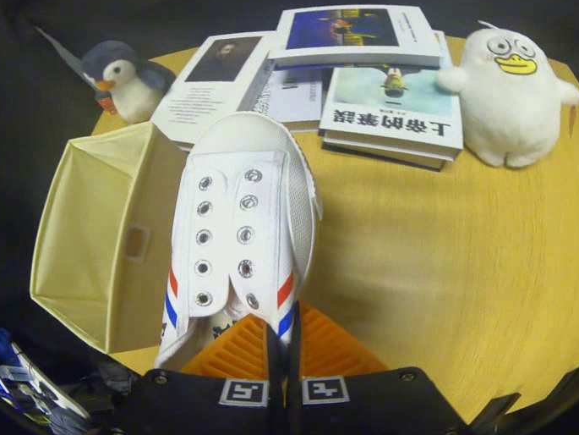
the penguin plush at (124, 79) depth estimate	360 mm
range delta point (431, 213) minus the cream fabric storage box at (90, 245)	-54 mm
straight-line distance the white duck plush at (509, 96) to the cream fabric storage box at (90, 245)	632 mm
